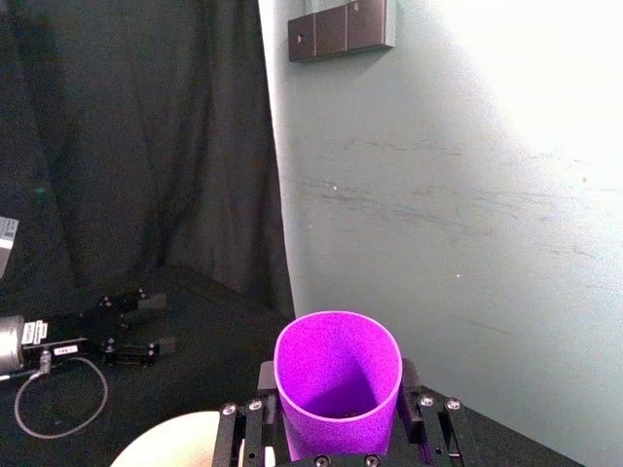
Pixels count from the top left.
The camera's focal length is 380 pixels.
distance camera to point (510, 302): 688 millimeters
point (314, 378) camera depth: 171 millimeters
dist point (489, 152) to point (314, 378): 610 millimeters
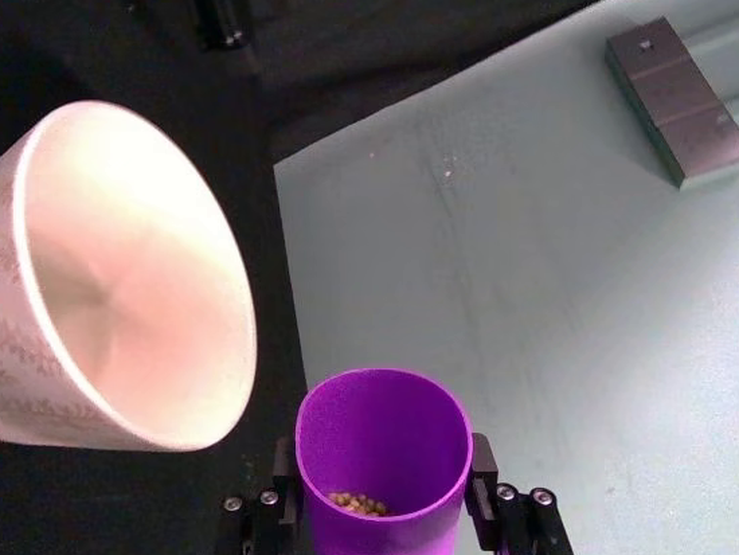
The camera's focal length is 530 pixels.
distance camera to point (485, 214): 813 millimeters
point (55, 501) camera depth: 213 millimeters
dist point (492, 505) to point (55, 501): 179 millimeters
